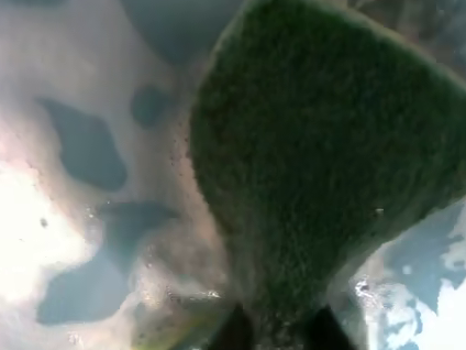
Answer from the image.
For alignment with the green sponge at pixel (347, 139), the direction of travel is right.
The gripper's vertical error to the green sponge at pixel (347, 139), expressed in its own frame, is 5cm up.
